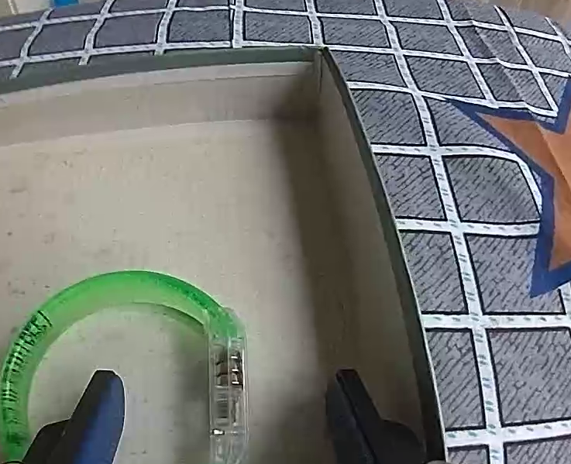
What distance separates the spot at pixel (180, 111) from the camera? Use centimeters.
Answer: 19.1 cm.
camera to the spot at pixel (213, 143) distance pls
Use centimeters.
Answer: 18.9 cm.
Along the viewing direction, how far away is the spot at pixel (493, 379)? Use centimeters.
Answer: 13.9 cm.
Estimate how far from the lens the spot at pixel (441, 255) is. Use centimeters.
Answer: 16.6 cm.
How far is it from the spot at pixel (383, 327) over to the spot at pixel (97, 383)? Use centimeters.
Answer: 7.4 cm.
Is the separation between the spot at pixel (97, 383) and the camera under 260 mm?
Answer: Yes.
